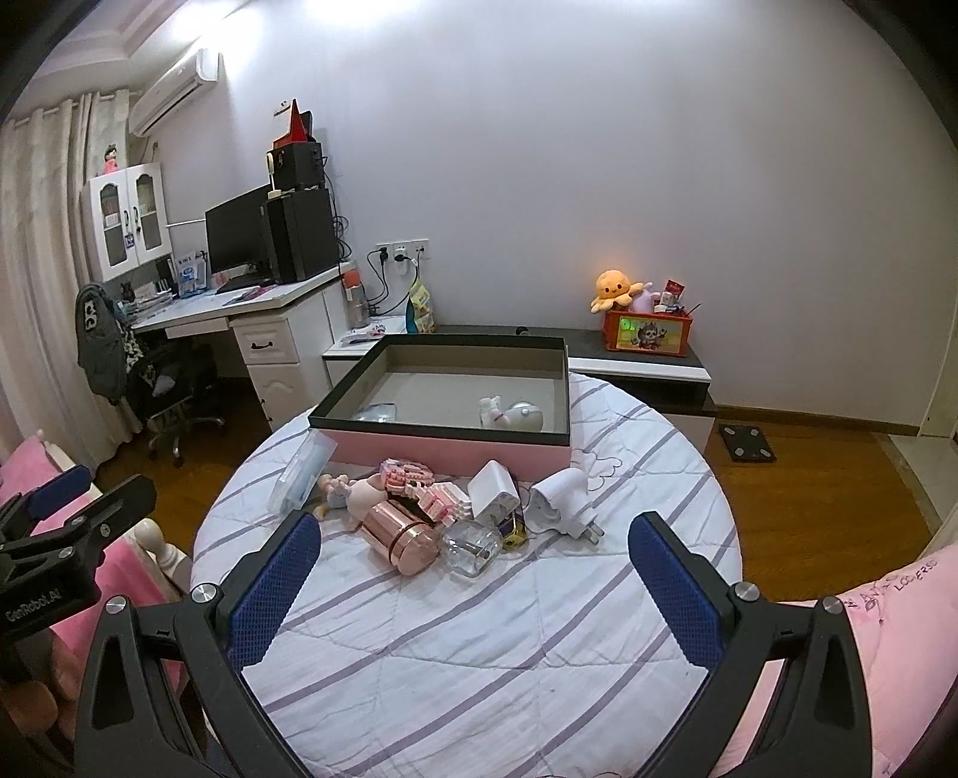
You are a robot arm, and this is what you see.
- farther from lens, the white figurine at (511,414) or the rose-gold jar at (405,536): white figurine
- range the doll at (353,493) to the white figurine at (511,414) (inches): 6.9
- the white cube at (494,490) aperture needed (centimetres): 4.3
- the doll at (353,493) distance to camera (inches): 12.5
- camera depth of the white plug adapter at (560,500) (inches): 11.2
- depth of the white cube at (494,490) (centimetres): 30.7
